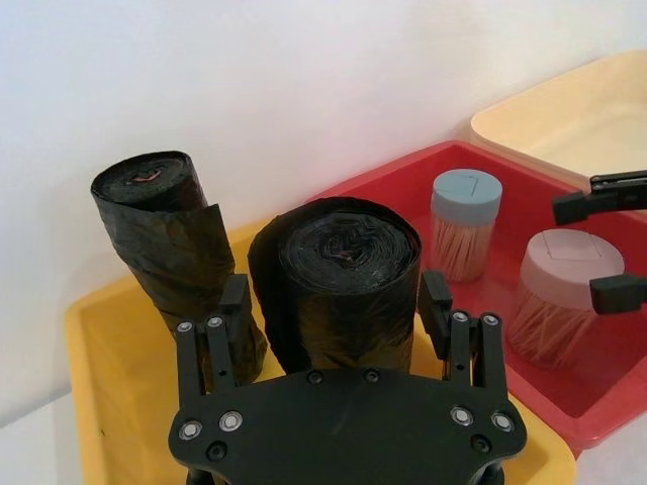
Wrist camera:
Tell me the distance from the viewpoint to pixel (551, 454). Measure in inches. 6.3 inches.
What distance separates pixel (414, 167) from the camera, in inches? 14.7 inches.
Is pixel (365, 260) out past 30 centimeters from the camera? No.
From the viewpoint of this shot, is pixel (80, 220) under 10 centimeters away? No.
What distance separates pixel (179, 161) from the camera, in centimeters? 19.9 centimeters.
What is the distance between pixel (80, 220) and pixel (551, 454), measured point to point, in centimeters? 27.0 centimeters.
